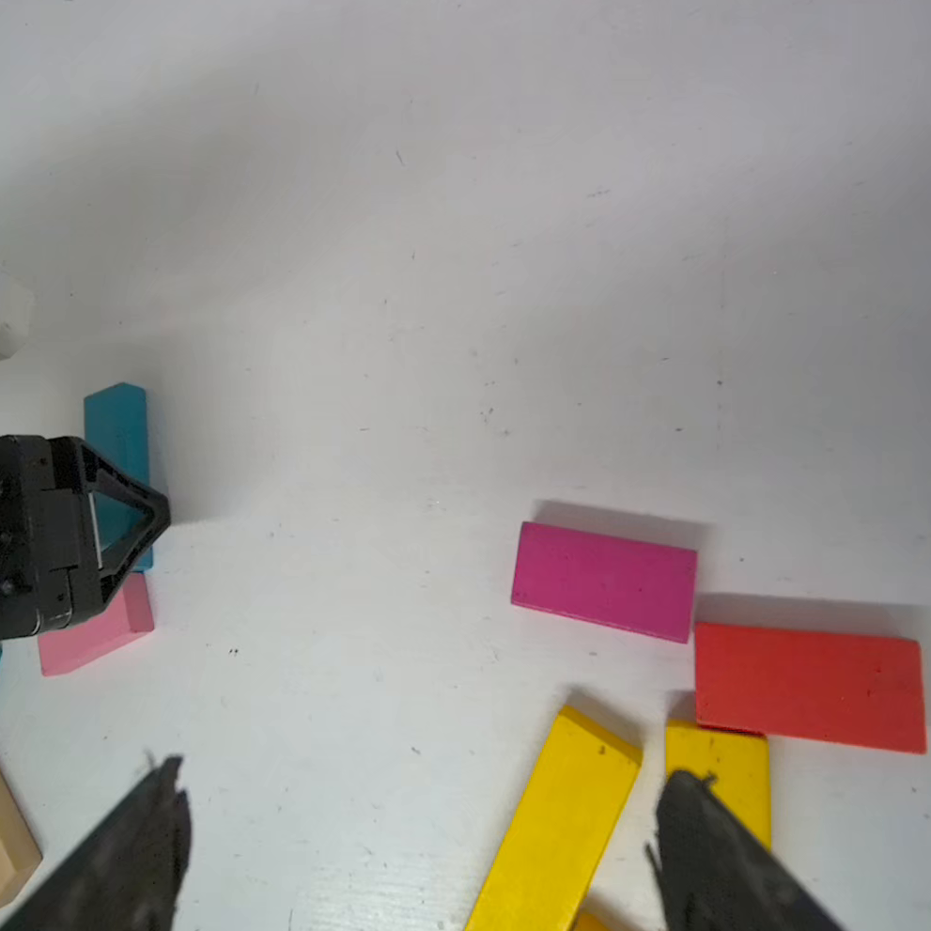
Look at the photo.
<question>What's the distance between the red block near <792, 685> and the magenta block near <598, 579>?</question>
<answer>Roughly 63 mm in a straight line.</answer>
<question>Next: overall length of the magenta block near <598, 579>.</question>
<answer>It's 58 mm long.</answer>
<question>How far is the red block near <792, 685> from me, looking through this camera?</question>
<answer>About 195 mm.</answer>
